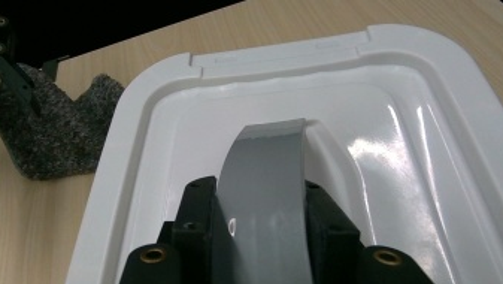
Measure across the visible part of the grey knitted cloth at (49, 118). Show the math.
True span ≈ 9.3 cm
Edge pixels: (42, 178), (54, 83)
Span in pixels = sqrt((54 - 42)^2 + (178 - 83)^2) = 96 px
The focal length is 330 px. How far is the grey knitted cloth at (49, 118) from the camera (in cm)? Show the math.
Distance = focal length * true span / span in pixels = 330 * 9.3 / 96 = 32.0 cm
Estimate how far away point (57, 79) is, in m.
0.42
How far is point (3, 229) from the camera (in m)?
0.31
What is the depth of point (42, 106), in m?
0.30
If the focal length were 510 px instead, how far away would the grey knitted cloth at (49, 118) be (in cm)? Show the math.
Distance = focal length * true span / span in pixels = 510 * 9.3 / 96 = 49.4 cm
